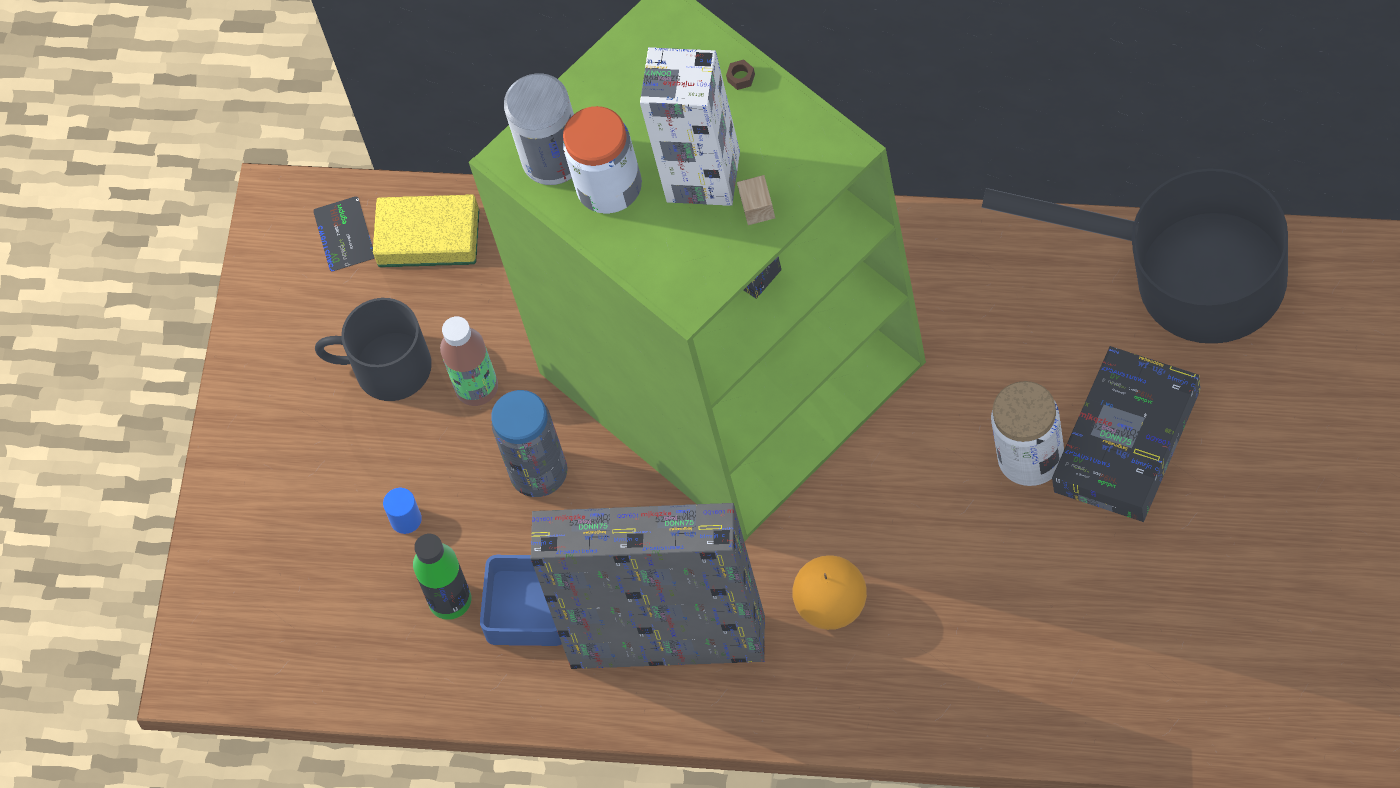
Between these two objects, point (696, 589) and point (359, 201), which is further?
point (359, 201)

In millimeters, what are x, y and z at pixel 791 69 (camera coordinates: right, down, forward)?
(111, -394, 6124)

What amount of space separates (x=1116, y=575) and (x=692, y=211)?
25.95 inches

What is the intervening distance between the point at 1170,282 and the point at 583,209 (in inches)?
30.12

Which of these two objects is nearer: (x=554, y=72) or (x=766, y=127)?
(x=766, y=127)

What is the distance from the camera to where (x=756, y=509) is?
551.2cm

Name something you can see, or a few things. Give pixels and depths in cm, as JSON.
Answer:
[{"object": "jar", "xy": [601, 160], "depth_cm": 506.2}, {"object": "block", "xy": [756, 200], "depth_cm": 510.7}]

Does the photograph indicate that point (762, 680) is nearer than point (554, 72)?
Yes

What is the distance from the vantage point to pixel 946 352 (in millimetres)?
5578

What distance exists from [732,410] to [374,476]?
17.81 inches

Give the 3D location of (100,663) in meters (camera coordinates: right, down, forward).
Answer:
(-0.760, 0.342, 6.391)

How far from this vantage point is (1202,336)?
552.9 cm

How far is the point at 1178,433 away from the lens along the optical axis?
215.70 inches

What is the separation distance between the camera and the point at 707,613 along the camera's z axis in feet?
17.472

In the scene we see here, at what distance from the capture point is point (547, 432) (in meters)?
5.452

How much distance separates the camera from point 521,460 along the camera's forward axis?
215.48 inches

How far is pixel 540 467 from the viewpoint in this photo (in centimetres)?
549.4

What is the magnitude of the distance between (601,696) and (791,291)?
509mm
